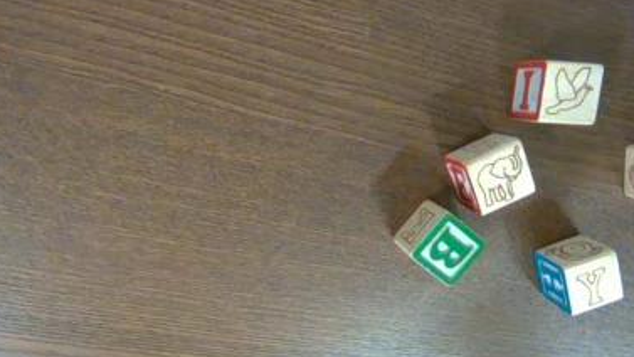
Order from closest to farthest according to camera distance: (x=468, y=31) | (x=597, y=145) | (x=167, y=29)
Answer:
(x=167, y=29) < (x=468, y=31) < (x=597, y=145)

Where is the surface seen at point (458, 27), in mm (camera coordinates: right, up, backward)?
(73, 78, -293)

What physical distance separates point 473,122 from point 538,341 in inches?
5.62

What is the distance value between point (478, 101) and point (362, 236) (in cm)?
9.6

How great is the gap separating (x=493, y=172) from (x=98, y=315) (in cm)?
22.0

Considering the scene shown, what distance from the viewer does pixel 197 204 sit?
286 mm

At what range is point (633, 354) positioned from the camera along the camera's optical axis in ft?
1.14

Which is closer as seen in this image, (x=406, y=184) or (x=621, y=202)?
(x=406, y=184)

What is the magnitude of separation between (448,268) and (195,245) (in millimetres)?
133

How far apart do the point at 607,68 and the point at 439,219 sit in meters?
0.13

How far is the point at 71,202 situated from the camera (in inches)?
10.82

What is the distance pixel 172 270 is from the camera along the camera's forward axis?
0.29 meters

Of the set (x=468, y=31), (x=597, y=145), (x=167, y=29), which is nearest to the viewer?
(x=167, y=29)

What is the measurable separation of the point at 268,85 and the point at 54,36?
4.17 inches

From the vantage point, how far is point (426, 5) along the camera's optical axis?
0.945 ft

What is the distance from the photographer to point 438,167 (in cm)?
30.4

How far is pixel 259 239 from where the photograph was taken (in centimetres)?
29.5

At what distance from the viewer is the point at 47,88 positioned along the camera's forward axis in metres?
0.26

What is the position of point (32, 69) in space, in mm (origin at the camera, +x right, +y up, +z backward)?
(-139, 53, -262)

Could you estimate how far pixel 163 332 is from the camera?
0.967 ft

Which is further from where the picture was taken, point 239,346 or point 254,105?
point 239,346

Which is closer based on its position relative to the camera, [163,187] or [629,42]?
[163,187]

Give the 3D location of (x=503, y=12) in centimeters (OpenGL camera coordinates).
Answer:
(9.7, 8.7, -29.5)
